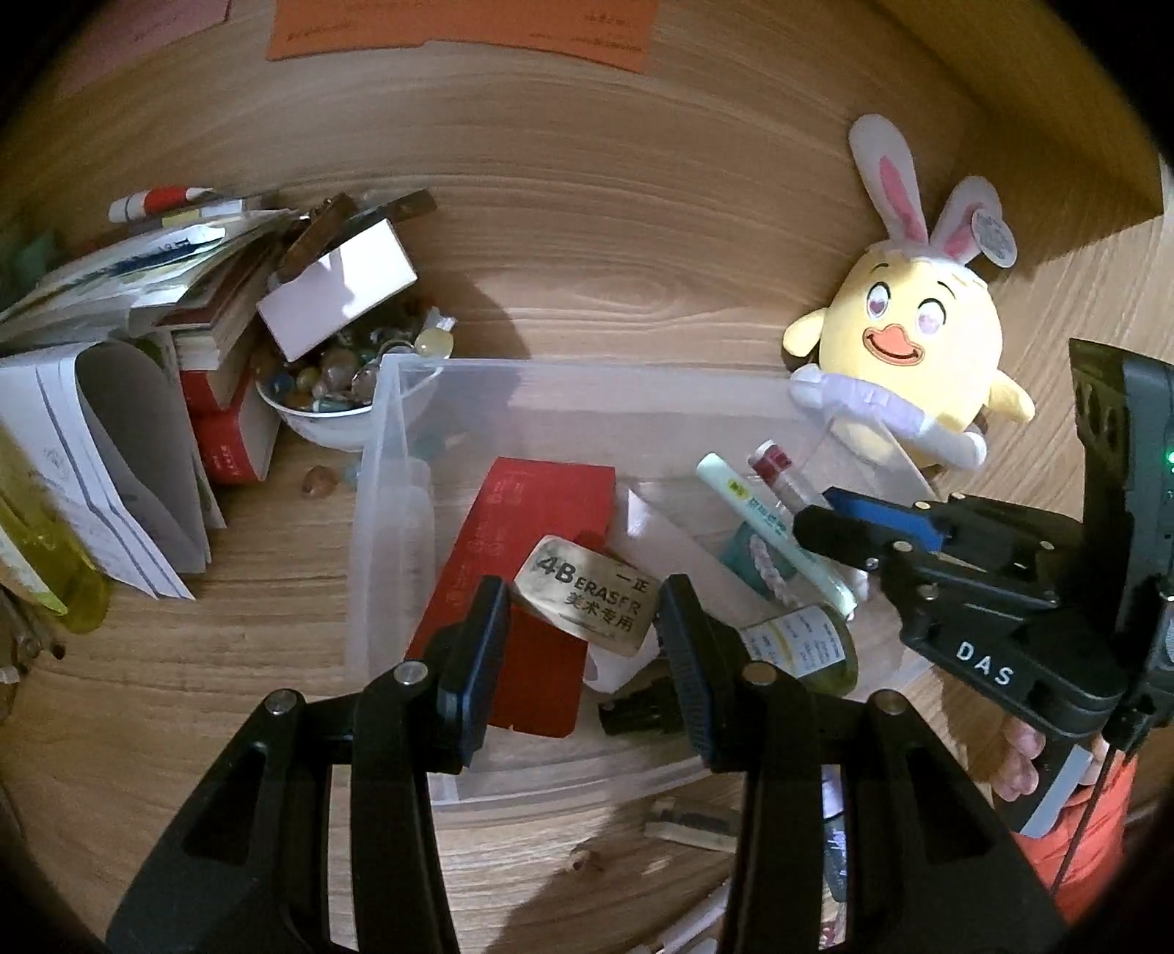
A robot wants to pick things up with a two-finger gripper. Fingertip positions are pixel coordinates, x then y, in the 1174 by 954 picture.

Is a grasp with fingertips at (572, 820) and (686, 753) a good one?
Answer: No

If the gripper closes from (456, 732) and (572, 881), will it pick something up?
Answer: Yes

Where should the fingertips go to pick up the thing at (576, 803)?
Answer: [[544, 754], [566, 848]]

